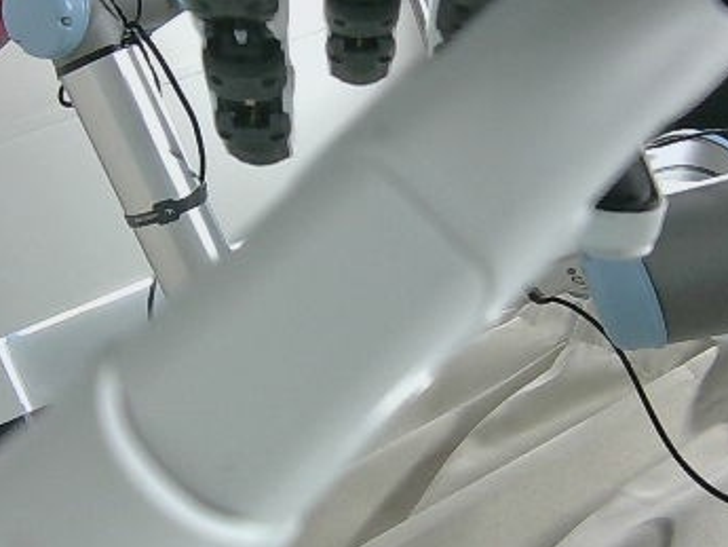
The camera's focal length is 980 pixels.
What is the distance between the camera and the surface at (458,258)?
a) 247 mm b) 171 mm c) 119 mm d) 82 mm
d) 82 mm
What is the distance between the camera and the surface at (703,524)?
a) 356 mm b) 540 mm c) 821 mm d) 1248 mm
c) 821 mm
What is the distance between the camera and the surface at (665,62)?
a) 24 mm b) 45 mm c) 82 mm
c) 82 mm
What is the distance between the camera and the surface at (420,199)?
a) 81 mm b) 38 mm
a) 81 mm
